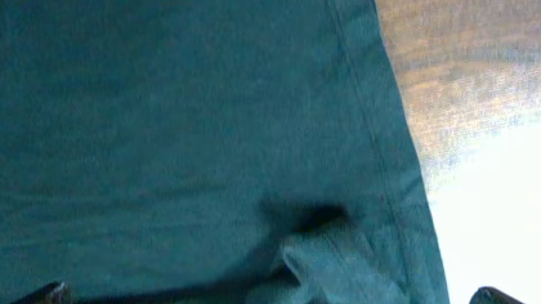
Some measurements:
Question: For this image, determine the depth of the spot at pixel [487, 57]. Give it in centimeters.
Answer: 24.0

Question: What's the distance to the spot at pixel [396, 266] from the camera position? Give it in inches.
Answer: 10.9

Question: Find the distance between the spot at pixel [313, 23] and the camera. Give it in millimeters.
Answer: 251

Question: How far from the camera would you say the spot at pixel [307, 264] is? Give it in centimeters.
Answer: 25.4

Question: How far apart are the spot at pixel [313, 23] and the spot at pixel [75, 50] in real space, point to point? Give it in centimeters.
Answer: 15.9

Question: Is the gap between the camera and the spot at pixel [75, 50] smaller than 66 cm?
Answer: yes

